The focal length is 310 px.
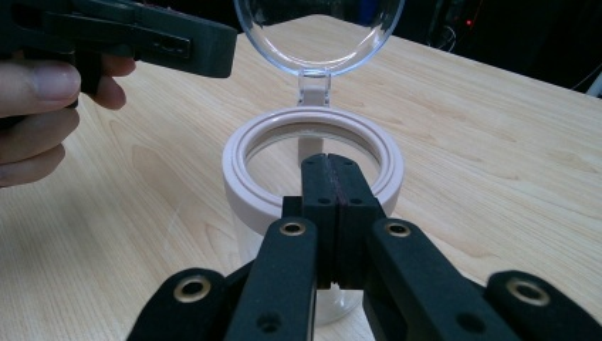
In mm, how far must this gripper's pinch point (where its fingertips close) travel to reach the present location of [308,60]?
78

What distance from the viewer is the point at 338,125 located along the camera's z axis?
6.20 inches

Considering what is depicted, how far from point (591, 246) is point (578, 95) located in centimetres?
26.5

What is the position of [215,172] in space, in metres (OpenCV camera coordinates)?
(-0.072, 0.002, 0.262)

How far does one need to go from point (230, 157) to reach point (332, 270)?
0.072 m

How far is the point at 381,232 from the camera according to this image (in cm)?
7.1

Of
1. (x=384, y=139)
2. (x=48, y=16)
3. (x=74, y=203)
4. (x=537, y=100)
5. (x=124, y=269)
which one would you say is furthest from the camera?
(x=537, y=100)

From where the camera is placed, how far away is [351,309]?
0.175m

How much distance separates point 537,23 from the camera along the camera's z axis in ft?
4.013

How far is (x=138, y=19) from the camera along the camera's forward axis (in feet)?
0.414

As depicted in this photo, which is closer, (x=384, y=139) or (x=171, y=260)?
(x=384, y=139)

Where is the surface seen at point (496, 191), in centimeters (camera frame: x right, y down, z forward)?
(16.1, 1.7, 25.2)

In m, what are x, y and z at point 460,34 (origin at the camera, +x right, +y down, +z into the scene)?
(0.865, -0.732, 1.655)

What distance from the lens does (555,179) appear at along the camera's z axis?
264 millimetres

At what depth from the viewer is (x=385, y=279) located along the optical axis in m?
0.064

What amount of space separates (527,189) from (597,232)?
0.050 metres

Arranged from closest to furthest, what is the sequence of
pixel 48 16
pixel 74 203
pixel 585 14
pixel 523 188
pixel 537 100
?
pixel 48 16
pixel 74 203
pixel 523 188
pixel 537 100
pixel 585 14

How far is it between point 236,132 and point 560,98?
421 millimetres

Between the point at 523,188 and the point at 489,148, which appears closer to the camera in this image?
the point at 523,188

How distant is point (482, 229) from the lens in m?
0.222

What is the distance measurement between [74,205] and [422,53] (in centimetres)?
48.1

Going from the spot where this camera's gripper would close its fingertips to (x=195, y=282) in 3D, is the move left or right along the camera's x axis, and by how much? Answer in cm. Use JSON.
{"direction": "left", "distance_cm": 2.8}

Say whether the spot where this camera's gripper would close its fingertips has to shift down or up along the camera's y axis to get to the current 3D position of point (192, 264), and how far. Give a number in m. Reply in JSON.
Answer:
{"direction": "down", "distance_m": 0.054}

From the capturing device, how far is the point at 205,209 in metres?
0.231

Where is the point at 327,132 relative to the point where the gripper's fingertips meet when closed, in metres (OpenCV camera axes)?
(0.005, -0.026, 0.051)

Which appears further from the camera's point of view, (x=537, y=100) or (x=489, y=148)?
(x=537, y=100)

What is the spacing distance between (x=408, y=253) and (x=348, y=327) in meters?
0.126
